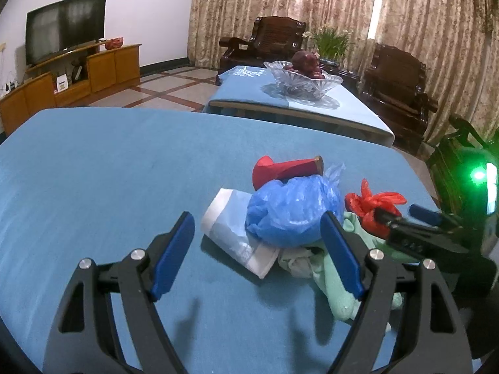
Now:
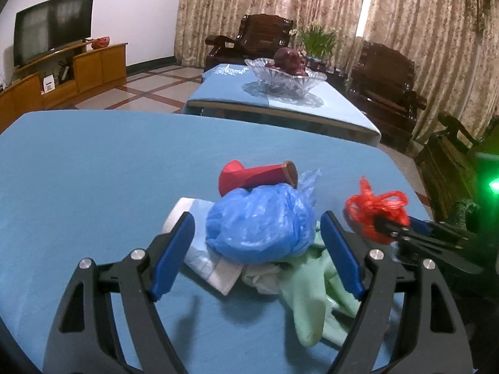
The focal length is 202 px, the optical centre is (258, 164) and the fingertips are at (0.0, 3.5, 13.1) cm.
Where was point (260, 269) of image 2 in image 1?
[295, 252]
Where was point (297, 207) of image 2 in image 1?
[330, 195]
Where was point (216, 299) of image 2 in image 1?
[252, 283]
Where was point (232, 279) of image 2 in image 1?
[270, 263]
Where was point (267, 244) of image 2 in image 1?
[308, 225]
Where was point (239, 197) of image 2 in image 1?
[277, 187]
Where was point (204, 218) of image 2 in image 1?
[244, 206]
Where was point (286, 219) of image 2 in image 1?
[323, 204]
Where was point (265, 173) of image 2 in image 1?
[298, 166]
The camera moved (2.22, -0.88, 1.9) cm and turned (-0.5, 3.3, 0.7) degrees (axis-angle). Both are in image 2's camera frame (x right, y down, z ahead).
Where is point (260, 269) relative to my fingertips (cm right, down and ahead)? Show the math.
Match in image 1: (295, 252)
Lens distortion: too large to triangulate
Estimated depth ≈ 14.7 cm
Right of the camera ≈ 0.2 cm
Down from the camera ≈ 8.5 cm
From the fingertips = (right, down, depth) - fingertips = (0.2, 8.5, 14.7) - (0.0, 3.5, 13.1) = (0.2, 5.0, 1.6) cm
Between the fingers? no
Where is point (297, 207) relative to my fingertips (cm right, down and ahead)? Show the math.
Match in image 1: (330, 195)
Lens distortion: too large to triangulate
Estimated depth ≈ 14.7 cm
Right of the camera = (x - centre x) × depth / focal length = (297 - 258) × 14.7 / 202 = 2.8 cm
Down from the camera = (y - centre y) × depth / focal length = (207 - 164) × 14.7 / 202 = 3.1 cm
From the fingertips = (right, down, depth) - fingertips = (2.8, 3.1, 14.7) - (0.0, 3.5, 13.1) = (2.8, -0.4, 1.6) cm
Between the fingers? no
